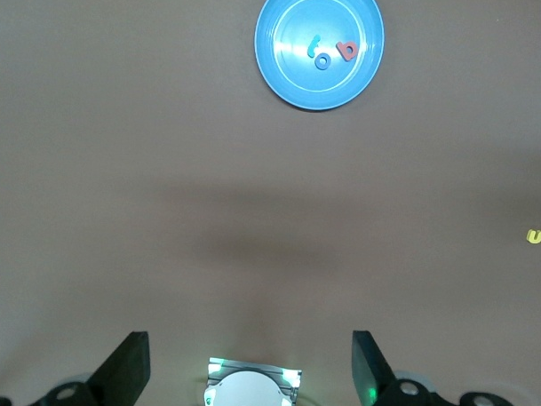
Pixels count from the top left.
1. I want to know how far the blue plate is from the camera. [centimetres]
55.4 centimeters.
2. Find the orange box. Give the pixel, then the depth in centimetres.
I don't see any orange box in this image.
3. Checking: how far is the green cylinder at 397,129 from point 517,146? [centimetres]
This image doesn't seem to have a green cylinder in it.
